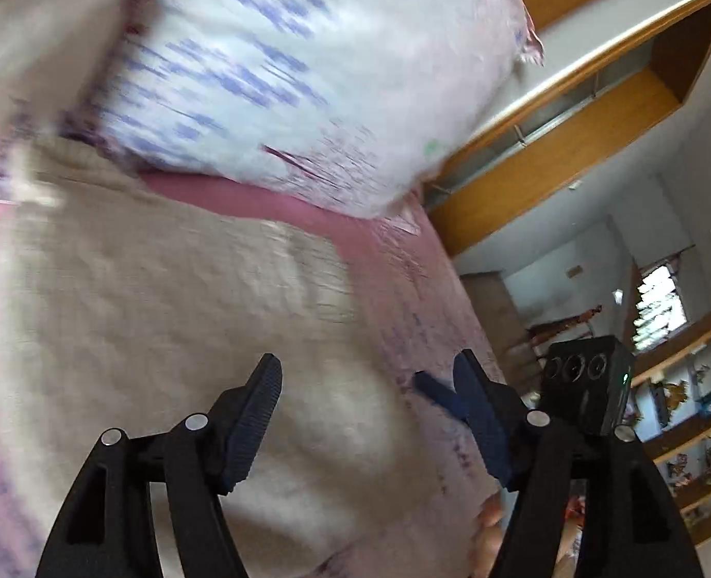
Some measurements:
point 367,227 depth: 0.396 m
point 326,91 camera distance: 0.212 m
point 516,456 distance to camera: 0.057 m
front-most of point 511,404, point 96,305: point 511,404
